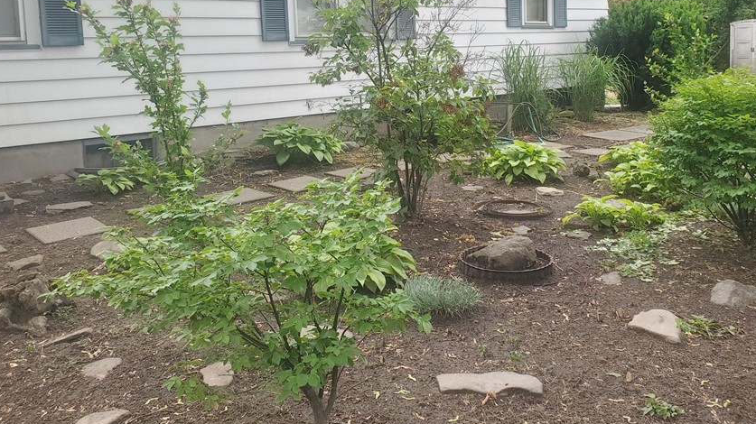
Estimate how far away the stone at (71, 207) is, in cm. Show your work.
Edges: (45, 209), (92, 204)
True size: about 38.2 cm
Size in pixels = sqrt((92 - 45)^2 + (209 - 204)^2) = 47 px
Focal length: about 690 px
Distance from the camera = focal length * true size / size in pixels = 690 * 38.2 / 47 = 560.8 cm
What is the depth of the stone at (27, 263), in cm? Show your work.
Edges: (8, 267), (43, 258)
True size: about 21.7 cm
Size in pixels = sqrt((43 - 8)^2 + (267 - 258)^2) = 36 px
Distance from the camera = focal length * true size / size in pixels = 690 * 21.7 / 36 = 415.9 cm
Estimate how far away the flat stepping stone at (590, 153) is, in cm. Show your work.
Edges: (571, 150), (609, 150)
True size: about 41.7 cm
Size in pixels = 609 - 571 = 38 px
Distance from the camera = focal length * true size / size in pixels = 690 * 41.7 / 38 = 757.2 cm
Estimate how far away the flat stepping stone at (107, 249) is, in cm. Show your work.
Edges: (91, 255), (118, 242)
True size: about 18.8 cm
Size in pixels = sqrt((118 - 91)^2 + (255 - 242)^2) = 30 px
Distance from the camera = focal length * true size / size in pixels = 690 * 18.8 / 30 = 432.4 cm
